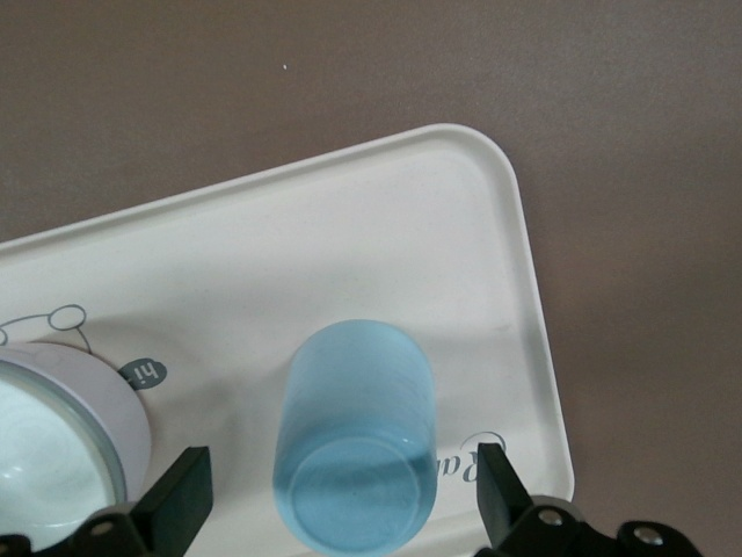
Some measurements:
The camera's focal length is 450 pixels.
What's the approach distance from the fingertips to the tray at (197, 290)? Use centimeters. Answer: About 5.9 cm along the axis.
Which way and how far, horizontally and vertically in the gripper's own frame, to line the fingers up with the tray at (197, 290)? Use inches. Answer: The gripper should go 3.0 in to the left and 2.1 in up.
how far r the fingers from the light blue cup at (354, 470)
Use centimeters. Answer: About 2.8 cm straight-line.
